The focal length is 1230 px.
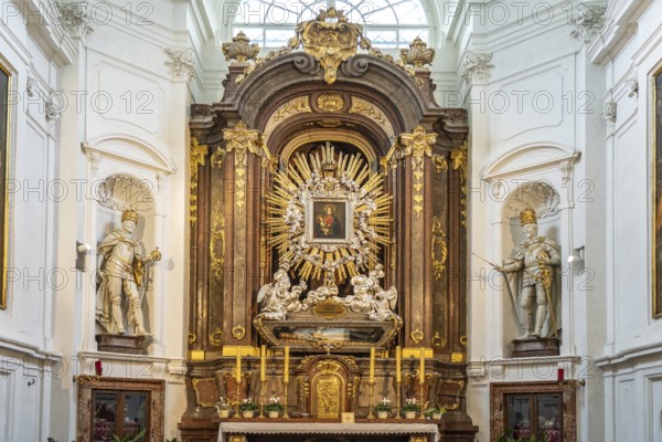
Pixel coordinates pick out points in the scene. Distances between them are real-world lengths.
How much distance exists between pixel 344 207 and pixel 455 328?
3.03 m

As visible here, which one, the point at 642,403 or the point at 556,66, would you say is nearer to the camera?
the point at 642,403

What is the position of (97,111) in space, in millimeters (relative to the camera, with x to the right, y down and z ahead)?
(-4031, -1896, 21250)

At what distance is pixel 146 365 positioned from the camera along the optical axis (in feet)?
70.4

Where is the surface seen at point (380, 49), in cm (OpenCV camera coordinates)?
(104, -363, 2602)

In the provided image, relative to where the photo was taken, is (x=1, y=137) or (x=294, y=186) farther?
(x=294, y=186)

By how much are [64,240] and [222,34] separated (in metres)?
7.37

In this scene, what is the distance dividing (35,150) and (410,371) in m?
7.48

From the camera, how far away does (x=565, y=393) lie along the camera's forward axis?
20297 millimetres

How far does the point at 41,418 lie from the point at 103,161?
182 inches

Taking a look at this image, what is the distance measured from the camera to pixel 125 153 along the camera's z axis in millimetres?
21578

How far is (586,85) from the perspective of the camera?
68.5 ft

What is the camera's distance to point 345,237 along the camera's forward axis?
2281cm

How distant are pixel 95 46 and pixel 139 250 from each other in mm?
3669

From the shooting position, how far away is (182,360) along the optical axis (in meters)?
22.1

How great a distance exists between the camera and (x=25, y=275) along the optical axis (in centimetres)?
1864

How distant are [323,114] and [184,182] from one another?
116 inches

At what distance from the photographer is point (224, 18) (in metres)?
26.0

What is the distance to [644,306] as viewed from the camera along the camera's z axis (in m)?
18.0

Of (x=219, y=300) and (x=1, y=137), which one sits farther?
(x=219, y=300)

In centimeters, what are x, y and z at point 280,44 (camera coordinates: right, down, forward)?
(-107, -376, 2625)
